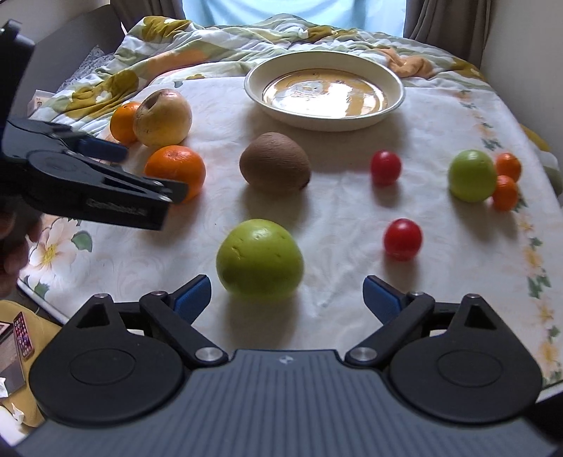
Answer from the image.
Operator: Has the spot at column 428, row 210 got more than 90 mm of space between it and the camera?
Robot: yes
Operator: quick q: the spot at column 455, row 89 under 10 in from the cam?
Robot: no
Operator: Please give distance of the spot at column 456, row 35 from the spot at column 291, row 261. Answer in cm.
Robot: 149.7
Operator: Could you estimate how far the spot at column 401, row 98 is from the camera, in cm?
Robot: 25.0
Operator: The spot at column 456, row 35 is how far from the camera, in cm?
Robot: 88.7
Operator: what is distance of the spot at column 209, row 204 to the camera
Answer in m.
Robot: 0.222
